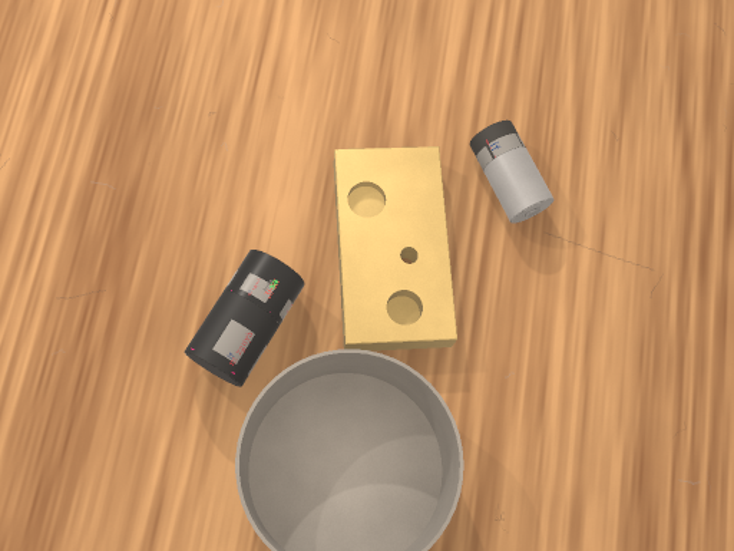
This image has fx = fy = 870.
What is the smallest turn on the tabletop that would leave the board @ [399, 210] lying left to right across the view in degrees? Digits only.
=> 86
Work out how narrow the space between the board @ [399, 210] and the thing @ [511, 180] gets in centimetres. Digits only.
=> 1.9
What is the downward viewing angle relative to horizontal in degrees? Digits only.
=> 72
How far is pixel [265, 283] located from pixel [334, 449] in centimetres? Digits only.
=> 9.0
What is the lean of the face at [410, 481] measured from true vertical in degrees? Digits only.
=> 90
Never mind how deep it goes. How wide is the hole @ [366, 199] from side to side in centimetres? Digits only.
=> 2.0
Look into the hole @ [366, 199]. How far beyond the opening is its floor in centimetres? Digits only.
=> 0.6
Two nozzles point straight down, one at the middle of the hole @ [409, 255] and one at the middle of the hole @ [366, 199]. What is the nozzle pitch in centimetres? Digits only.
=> 3.7
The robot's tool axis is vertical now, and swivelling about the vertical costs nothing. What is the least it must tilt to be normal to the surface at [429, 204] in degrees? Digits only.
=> 0
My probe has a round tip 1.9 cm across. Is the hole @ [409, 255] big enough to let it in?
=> No
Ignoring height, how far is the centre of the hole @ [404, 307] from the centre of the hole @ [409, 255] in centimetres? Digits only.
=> 2.8
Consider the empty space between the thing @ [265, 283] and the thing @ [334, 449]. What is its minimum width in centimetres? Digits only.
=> 1.4
